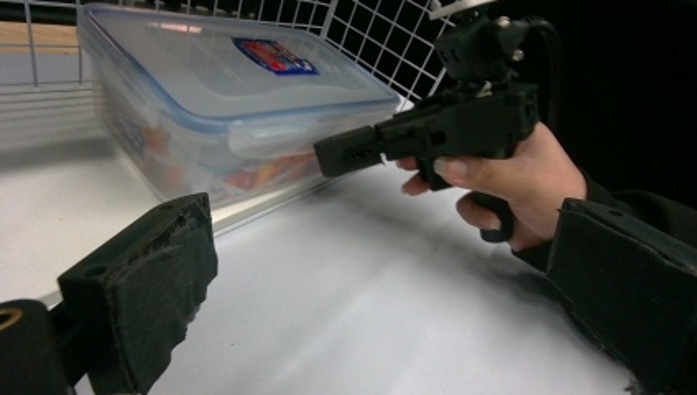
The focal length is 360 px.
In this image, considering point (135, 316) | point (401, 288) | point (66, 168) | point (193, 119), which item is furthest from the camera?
point (401, 288)

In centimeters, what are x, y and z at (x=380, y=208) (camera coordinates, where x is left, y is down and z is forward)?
(-2.8, 0.9, 31.3)

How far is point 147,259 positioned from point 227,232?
0.17m

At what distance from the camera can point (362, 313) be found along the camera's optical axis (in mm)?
221

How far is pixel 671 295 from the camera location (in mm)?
62

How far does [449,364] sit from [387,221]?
0.12 m

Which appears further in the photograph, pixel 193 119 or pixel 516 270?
pixel 516 270

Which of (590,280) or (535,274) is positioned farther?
(535,274)

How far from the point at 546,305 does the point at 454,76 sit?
0.681ft

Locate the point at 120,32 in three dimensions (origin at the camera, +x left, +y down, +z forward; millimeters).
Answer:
(127, -93, 198)

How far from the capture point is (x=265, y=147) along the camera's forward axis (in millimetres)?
206

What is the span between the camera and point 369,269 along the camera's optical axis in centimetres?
25.2

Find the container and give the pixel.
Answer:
(229, 91)

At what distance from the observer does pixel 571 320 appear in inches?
11.78

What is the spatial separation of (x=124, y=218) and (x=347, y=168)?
0.13 m

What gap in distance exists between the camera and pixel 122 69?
7.18 inches

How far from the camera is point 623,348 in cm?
7.0

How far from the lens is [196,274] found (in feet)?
0.27
